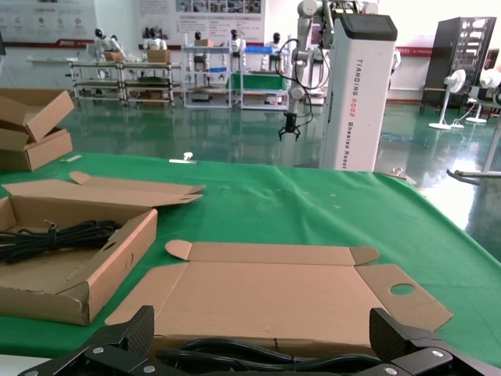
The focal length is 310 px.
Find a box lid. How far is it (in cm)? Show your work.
Position in the image: (89, 188)
Edges: (25, 181), (199, 197)
Span in the image = √((199 − 25)² + (197 − 181)²) = 175 px
Physical span ≈ 31.0 cm
Distance from the camera = focal length × physical span ÷ span in the image = 310 × 31.0 ÷ 175 = 54.9 cm
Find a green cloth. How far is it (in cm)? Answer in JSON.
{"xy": [251, 203], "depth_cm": 58.2}
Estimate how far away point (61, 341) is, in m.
0.289
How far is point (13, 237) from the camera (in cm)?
39.7
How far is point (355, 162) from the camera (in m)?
1.548
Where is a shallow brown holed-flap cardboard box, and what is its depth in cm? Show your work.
Position in the image: (301, 299)
Edges: (130, 294), (441, 305)
Span in the image = √((441 − 130)² + (305 − 294)²) = 311 px
Physical span ≈ 33.5 cm
Distance from the camera = focal length × physical span ÷ span in the image = 310 × 33.5 ÷ 311 = 33.4 cm
